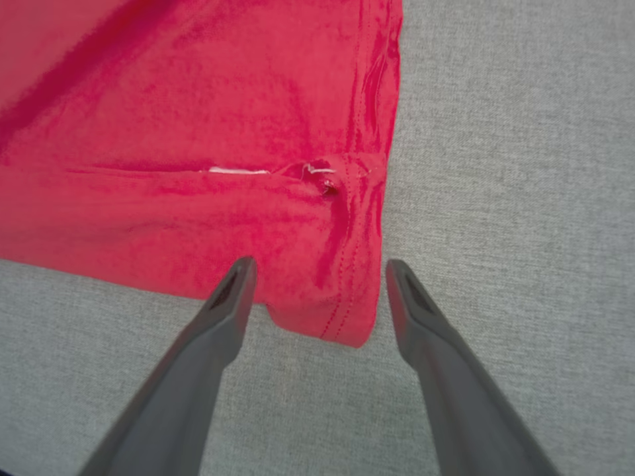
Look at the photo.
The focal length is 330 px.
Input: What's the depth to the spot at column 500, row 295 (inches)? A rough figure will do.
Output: around 5 in
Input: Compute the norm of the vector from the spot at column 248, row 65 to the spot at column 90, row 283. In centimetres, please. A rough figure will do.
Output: around 14 cm
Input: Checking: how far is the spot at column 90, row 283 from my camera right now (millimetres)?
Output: around 164 mm
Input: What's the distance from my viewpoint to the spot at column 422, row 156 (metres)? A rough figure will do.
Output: around 0.15 m
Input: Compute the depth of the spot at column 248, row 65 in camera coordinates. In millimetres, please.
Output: around 163 mm
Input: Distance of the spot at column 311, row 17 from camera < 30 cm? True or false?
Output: true
